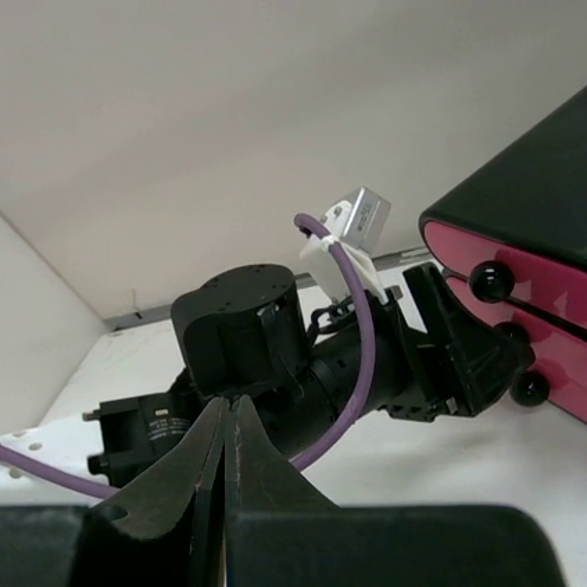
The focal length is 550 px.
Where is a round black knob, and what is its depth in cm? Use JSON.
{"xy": [491, 281], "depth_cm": 37.3}
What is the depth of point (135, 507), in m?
0.077
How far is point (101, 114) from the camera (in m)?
0.757
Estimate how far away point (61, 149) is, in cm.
81.8
